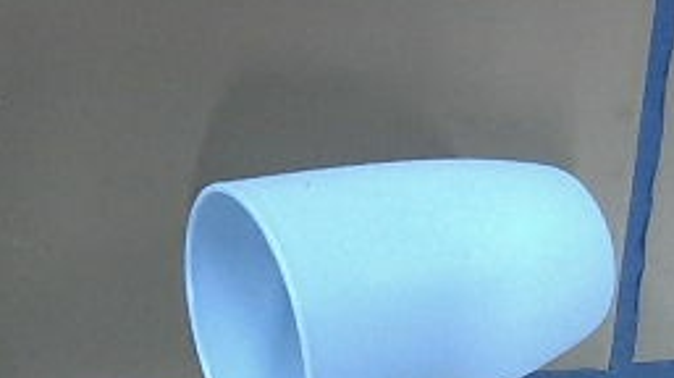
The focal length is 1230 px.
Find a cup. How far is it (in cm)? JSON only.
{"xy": [365, 297], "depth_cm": 29.8}
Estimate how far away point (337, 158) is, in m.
0.367
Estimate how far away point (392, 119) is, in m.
0.371
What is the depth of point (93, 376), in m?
0.352
